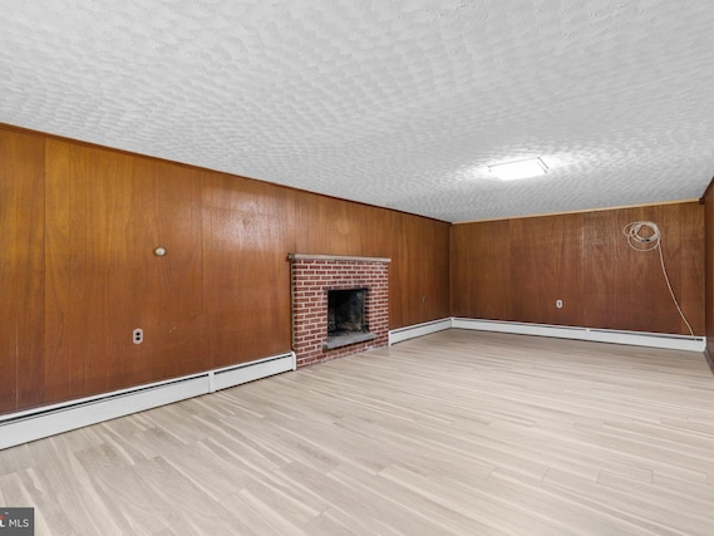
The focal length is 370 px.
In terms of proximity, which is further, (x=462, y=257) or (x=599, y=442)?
(x=462, y=257)

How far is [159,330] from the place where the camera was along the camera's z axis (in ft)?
10.3

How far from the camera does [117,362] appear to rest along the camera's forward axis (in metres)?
2.88

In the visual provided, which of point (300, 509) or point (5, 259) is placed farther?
point (5, 259)

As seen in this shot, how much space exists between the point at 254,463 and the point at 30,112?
8.24 ft

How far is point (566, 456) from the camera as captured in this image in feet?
7.47

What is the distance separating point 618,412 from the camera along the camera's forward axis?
9.73 feet

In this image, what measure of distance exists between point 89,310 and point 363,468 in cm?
229

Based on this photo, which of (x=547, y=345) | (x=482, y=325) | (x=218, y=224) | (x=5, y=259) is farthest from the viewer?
(x=482, y=325)

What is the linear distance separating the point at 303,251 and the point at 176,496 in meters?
2.92

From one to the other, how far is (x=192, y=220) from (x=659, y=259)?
615cm

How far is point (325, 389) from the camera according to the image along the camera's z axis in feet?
11.7

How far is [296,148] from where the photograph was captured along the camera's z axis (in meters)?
2.92

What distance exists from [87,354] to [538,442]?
10.7 feet

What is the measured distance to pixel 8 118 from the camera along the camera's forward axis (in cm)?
229

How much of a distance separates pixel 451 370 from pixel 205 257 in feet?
9.49

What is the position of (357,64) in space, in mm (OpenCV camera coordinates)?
(-2, -956, 1741)

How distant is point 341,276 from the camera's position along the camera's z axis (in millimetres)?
4872

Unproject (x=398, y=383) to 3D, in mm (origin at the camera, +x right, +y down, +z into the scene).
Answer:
(413, 1162, 3745)

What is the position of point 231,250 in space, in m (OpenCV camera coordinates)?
(-1.26, -0.18, 3.68)

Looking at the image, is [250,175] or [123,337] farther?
[250,175]

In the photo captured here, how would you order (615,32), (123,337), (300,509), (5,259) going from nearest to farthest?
1. (615,32)
2. (300,509)
3. (5,259)
4. (123,337)

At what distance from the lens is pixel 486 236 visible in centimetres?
696
